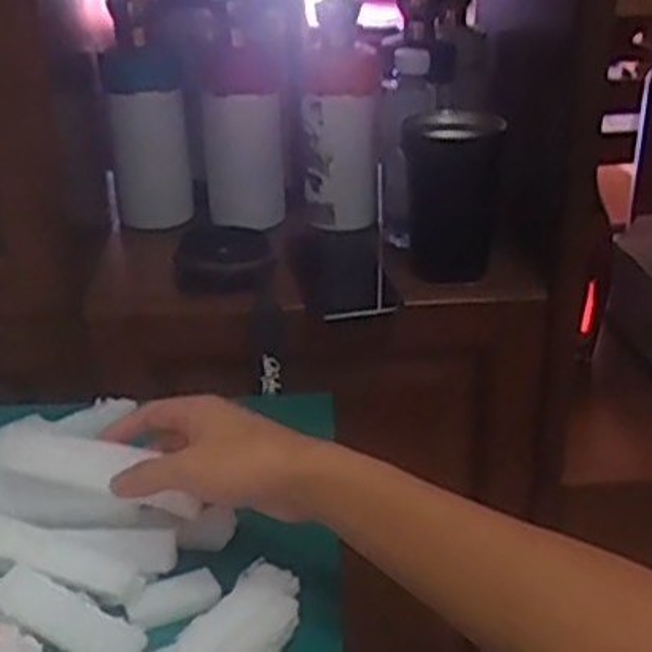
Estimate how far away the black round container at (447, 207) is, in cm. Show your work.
Edges: (453, 109), (453, 283)
True span ≈ 15.6 cm
Apparent span = 283 - 109 = 174 px
Focal length ≈ 950 px
Depth = focal length × true span / apparent span = 950 × 15.6 / 174 = 85.2 cm
